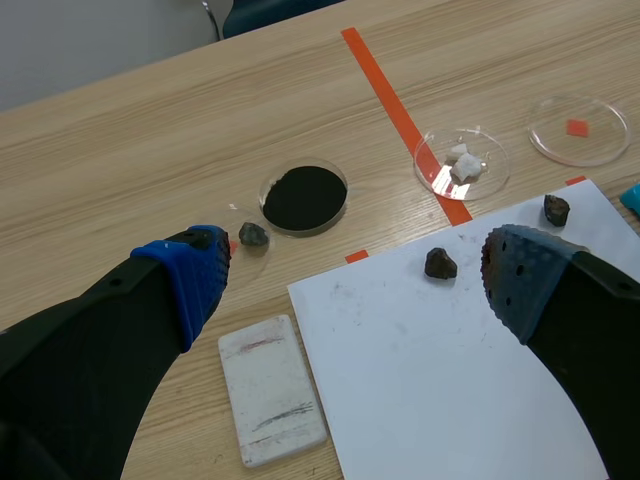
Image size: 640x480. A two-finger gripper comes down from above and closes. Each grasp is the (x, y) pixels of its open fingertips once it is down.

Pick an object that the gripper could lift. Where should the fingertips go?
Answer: [[440, 175], [482, 156]]

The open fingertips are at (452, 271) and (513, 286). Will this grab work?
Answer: No

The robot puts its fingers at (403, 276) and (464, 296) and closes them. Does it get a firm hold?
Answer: No

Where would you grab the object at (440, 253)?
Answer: [[412, 259], [469, 276]]

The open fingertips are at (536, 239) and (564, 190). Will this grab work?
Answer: Yes

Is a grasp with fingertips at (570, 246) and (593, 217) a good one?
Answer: No

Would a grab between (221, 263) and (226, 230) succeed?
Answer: No

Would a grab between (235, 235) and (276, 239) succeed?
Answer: Yes

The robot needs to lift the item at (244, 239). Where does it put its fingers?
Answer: [[250, 259], [259, 222]]

